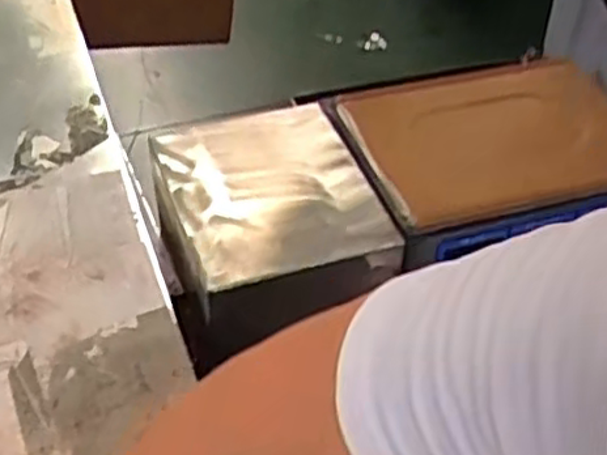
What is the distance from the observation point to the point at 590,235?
26.5 cm

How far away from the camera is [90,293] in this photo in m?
0.807

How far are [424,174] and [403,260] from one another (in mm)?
216

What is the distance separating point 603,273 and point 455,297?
62 mm

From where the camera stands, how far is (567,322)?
246 millimetres

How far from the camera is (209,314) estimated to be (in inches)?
29.75

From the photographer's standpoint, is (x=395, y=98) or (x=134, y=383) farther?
(x=395, y=98)

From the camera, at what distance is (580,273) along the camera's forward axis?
0.829 ft

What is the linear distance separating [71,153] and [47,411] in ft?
1.099

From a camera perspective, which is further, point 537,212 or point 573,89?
point 573,89

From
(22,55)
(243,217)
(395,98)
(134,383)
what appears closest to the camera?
(134,383)

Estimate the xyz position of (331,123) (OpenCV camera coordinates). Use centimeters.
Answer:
(3.0, -11.1, 87.2)

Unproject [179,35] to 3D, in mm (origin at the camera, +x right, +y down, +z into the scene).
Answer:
(-247, -383, 1634)

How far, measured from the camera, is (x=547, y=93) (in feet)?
3.283

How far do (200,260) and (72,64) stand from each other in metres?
0.400

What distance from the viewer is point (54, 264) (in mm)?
836

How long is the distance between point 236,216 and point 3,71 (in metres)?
0.506

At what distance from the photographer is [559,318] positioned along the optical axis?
248mm

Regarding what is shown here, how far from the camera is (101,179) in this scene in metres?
0.924

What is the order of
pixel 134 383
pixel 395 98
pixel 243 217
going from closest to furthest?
pixel 134 383
pixel 243 217
pixel 395 98

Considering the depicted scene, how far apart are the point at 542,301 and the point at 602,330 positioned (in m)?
0.025

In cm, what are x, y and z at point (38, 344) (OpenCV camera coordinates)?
(-24.5, 10.8, 76.0)

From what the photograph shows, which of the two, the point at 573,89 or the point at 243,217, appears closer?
the point at 243,217
